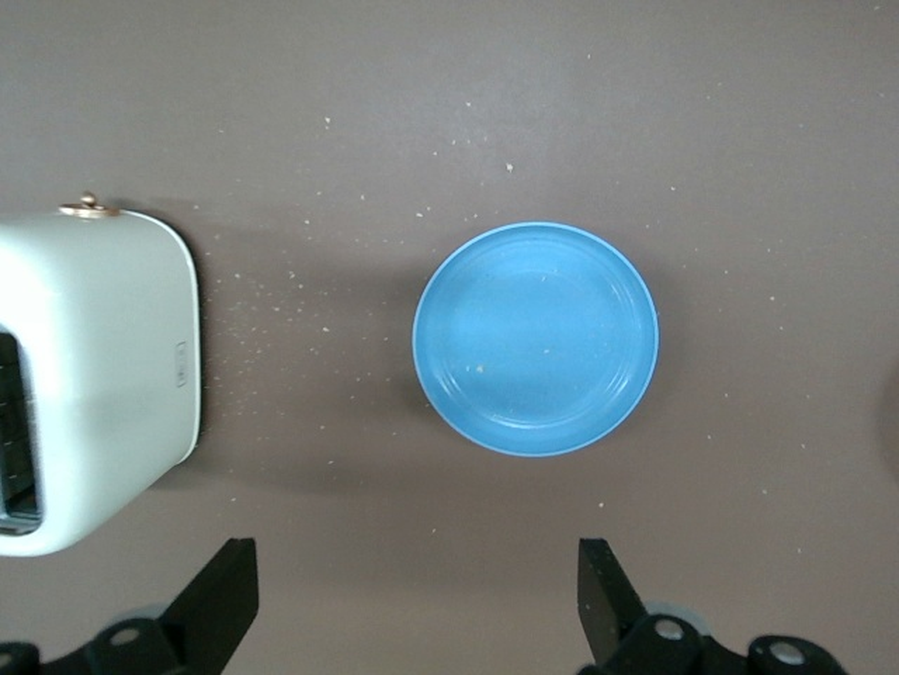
If a crop mistakenly cut the white toaster out of the photo, which half was kept, right or left?
(A) right (B) left
Answer:
(A)
After a vertical flip of this frame, where would the white toaster appear: left or right?
(A) right (B) left
Answer:
(B)
